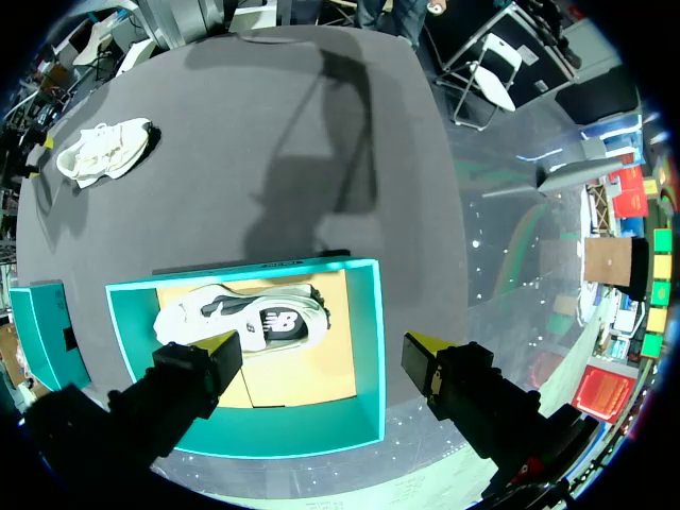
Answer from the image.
The point at (296, 230) is less than 20cm from camera, true?
no
What's the depth to the point at (383, 140)? Tell me briefly.
It's about 40.1cm away.
depth from camera for the point at (442, 329)
Tell me briefly.
Roughly 43.4cm from the viewpoint.
